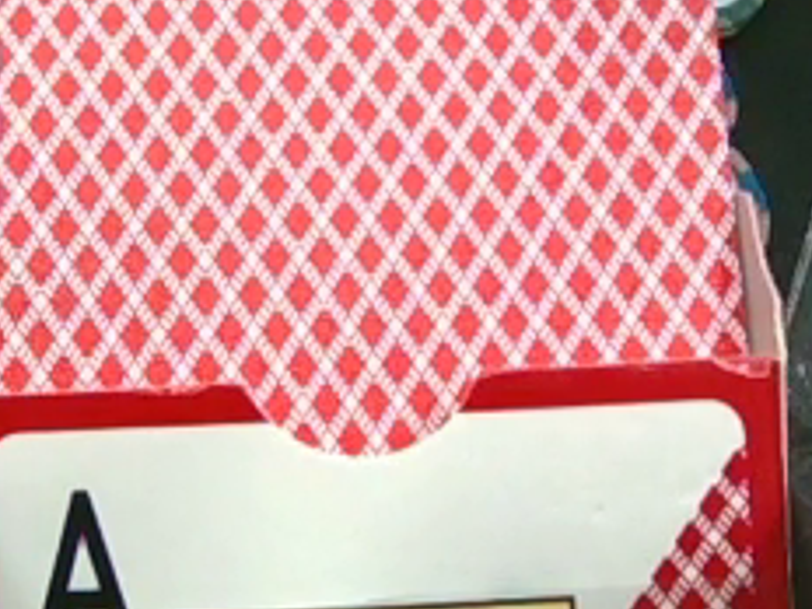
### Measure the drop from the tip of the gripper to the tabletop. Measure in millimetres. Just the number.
240

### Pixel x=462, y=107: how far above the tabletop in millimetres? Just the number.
280

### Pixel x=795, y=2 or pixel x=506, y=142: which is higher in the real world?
pixel x=506, y=142

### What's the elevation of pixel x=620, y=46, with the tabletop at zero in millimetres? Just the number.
280

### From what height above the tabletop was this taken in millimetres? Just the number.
389

